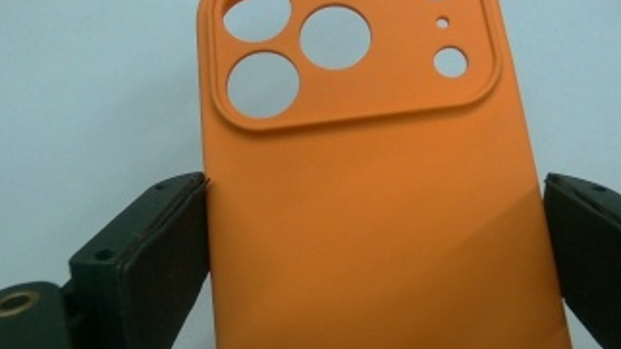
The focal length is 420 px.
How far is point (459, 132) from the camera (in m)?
0.085
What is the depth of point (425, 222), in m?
0.083
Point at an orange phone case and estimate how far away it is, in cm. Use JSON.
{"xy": [386, 278], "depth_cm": 8.2}
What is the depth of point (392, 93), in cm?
8.6
